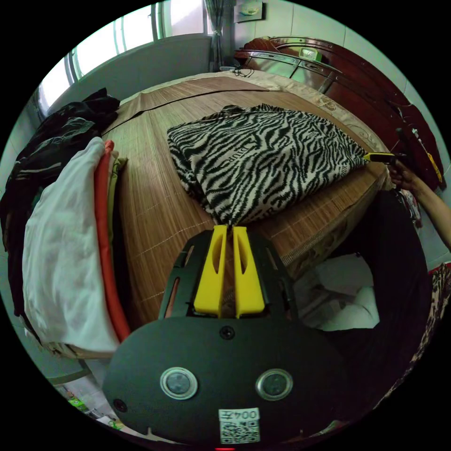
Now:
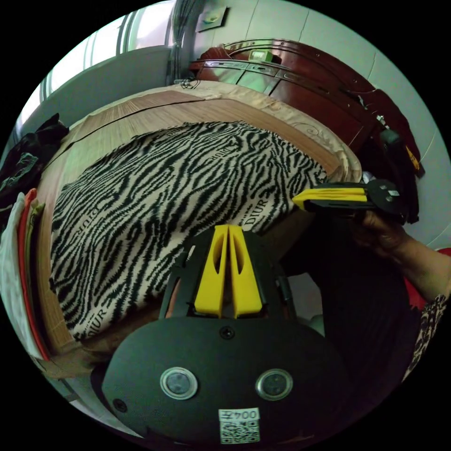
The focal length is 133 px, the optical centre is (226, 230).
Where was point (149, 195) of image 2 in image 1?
[285, 147]
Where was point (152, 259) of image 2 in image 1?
[303, 181]
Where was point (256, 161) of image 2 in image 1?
[333, 144]
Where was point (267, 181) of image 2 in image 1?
[342, 157]
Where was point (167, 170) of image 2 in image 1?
[286, 136]
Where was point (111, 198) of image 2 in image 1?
[253, 143]
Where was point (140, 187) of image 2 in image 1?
[274, 142]
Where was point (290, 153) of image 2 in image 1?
[349, 143]
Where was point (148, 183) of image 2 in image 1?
[278, 141]
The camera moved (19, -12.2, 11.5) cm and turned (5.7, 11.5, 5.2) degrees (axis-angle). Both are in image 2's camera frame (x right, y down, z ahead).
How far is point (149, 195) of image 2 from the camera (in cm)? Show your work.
Match in image 1: (285, 147)
Lens distortion: too large to triangulate
Depth ≈ 19.0 cm
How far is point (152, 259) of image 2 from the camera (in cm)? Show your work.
Match in image 1: (303, 181)
Lens distortion: too large to triangulate
Depth ≈ 15.1 cm
